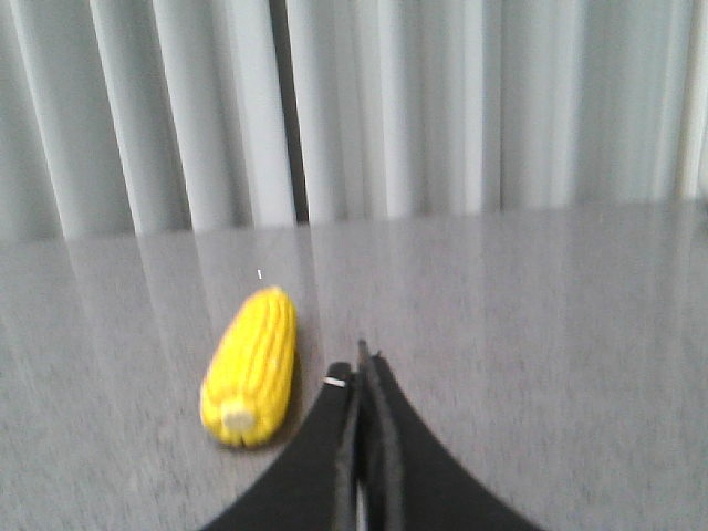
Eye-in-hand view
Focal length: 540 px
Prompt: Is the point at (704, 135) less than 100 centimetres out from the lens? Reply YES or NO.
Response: YES

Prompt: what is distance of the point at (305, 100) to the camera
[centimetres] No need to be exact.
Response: 74

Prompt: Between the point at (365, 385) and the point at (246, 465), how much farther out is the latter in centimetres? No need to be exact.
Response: 21

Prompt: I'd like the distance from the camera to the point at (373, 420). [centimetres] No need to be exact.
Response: 9

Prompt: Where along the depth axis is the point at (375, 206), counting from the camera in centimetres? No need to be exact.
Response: 79

